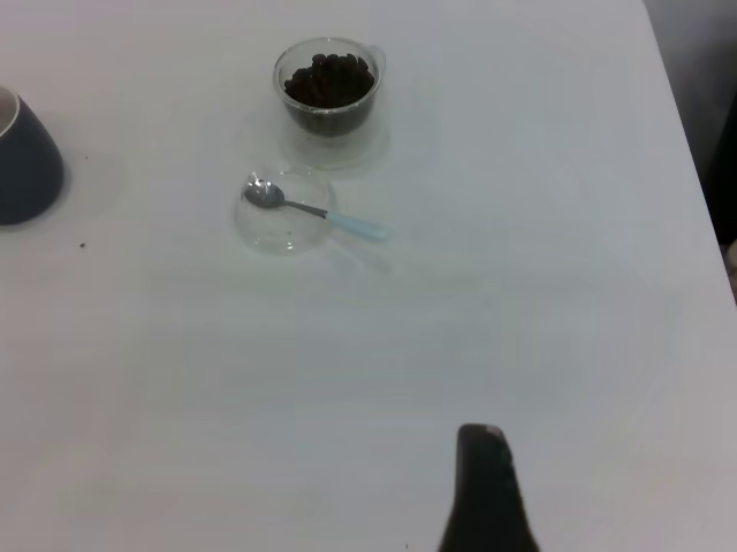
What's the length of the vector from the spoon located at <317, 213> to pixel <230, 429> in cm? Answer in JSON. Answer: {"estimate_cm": 19.3}
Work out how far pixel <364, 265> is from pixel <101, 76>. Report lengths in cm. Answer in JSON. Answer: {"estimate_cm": 32.9}
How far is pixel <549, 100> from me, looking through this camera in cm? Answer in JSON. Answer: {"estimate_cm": 64.2}
